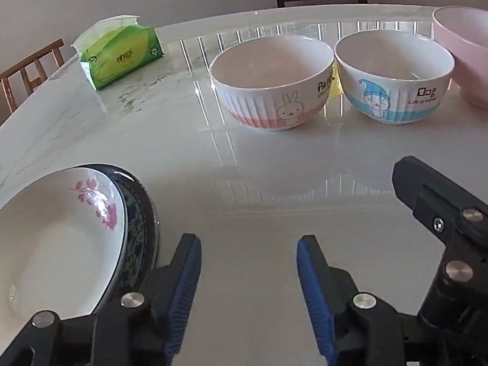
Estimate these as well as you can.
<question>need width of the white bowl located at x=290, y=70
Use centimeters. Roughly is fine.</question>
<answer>10 centimeters</answer>
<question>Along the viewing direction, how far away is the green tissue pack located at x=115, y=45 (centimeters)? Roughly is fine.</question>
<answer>44 centimeters</answer>
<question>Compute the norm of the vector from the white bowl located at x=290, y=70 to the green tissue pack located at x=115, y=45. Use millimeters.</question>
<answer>306 millimeters</answer>
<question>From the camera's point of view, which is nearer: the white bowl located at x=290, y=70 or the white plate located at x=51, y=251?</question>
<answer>The white plate</answer>
